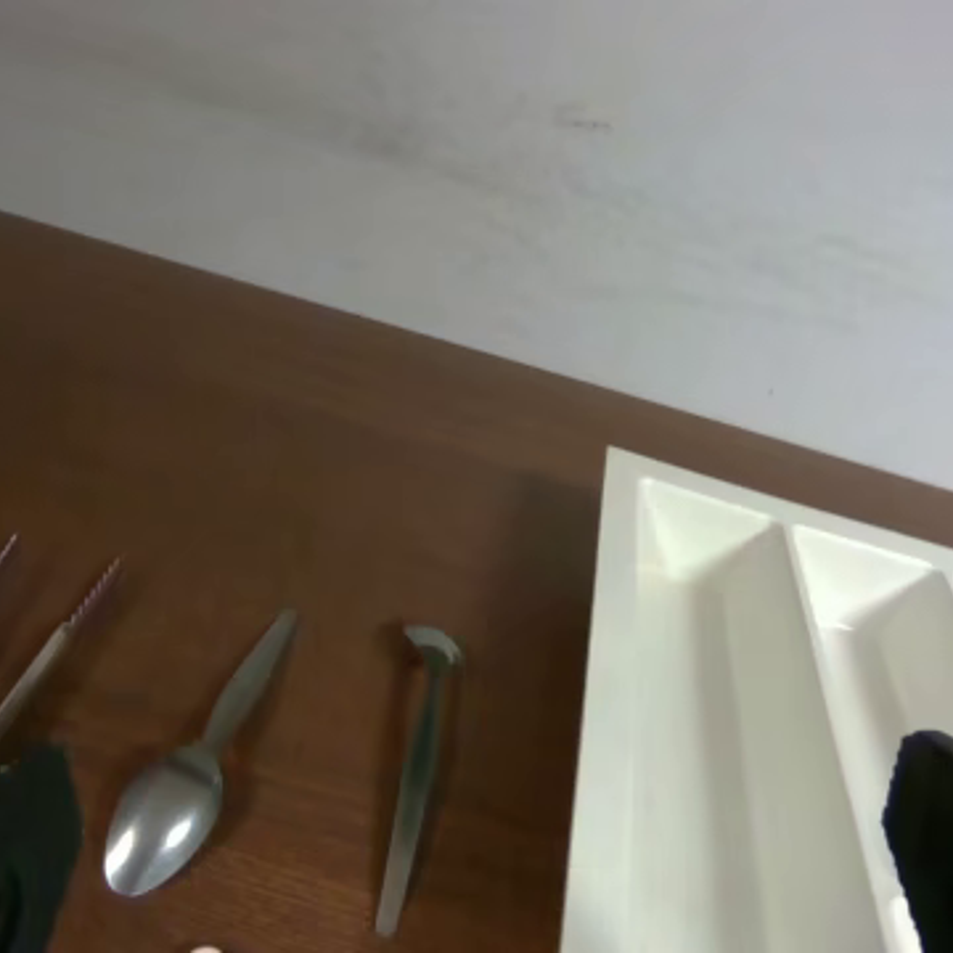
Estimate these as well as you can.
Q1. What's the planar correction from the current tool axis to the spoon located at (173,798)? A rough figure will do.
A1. left by 95 mm, down by 128 mm

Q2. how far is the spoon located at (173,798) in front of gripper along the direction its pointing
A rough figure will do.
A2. 118 mm

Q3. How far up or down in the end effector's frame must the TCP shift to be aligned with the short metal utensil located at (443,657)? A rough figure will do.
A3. down by 148 mm

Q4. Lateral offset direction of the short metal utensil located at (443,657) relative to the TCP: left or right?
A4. left

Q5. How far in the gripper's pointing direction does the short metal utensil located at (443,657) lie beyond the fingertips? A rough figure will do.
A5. 212 mm

